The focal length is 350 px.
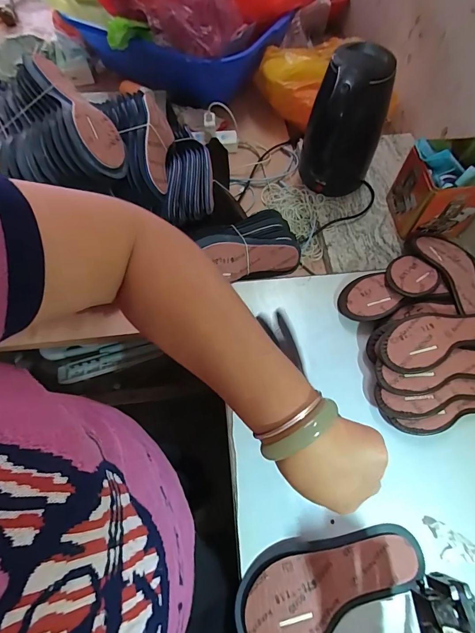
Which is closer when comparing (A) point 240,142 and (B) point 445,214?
(B) point 445,214

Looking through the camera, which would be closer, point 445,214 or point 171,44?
point 445,214

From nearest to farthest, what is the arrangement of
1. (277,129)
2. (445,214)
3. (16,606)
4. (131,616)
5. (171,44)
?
(16,606) < (131,616) < (445,214) < (171,44) < (277,129)

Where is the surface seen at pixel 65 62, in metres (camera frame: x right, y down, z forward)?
(-0.505, -0.748, 1.015)

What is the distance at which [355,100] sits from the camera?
1.928 ft

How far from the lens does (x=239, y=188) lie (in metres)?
0.85

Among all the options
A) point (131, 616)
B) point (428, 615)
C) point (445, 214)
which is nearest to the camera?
point (131, 616)

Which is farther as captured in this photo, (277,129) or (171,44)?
(277,129)

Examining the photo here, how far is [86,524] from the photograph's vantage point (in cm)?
18.6

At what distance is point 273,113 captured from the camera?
3.175 feet

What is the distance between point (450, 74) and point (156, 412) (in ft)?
4.06

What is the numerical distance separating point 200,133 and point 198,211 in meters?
0.34

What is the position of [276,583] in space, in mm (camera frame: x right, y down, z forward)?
(50, 348, 449)

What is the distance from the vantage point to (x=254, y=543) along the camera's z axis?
1.594ft

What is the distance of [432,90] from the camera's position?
2.661 ft

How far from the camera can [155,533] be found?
0.939 feet

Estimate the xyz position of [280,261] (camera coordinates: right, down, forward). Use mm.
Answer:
(91, -114, 723)

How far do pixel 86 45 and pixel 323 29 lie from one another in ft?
2.65

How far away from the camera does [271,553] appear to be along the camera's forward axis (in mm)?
475

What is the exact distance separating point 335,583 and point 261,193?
0.78 meters

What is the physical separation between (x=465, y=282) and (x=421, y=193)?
190 millimetres

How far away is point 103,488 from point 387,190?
33.10 inches

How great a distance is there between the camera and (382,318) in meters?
0.61
